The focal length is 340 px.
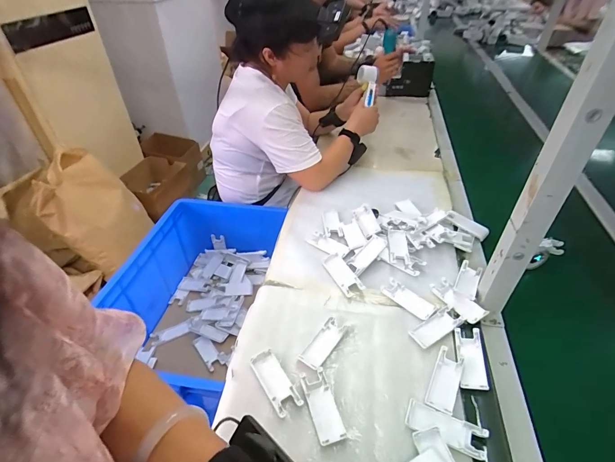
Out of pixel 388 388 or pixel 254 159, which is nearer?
pixel 388 388

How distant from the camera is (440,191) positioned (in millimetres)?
955

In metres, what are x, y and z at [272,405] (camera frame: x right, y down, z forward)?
(-0.052, 0.258, 0.501)

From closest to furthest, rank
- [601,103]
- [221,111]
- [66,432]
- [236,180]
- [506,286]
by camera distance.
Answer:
[66,432], [601,103], [506,286], [221,111], [236,180]

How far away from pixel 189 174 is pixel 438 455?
2022 millimetres

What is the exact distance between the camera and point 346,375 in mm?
536

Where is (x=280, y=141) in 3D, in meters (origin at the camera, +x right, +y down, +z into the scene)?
(-0.068, -0.228, 0.864)

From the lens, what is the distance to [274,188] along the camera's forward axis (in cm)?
102.1

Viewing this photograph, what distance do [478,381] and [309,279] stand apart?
33.0 centimetres

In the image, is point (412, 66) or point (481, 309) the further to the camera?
point (412, 66)

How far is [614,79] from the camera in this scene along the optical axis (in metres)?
0.369

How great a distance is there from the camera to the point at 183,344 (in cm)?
86.1

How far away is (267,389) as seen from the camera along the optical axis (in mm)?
515

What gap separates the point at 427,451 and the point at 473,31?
2599 millimetres

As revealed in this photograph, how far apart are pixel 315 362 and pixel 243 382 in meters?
0.117

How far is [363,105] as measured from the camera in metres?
0.998

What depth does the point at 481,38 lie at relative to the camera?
2224 millimetres

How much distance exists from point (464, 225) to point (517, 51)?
80.63 inches

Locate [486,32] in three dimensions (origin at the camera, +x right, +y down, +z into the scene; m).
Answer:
(1.182, -1.310, 2.231)

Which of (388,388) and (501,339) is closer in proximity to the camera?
(388,388)

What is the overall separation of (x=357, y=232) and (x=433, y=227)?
0.172m

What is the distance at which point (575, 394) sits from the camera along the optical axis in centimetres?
70.1

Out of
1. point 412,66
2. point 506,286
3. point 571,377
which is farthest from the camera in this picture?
point 412,66
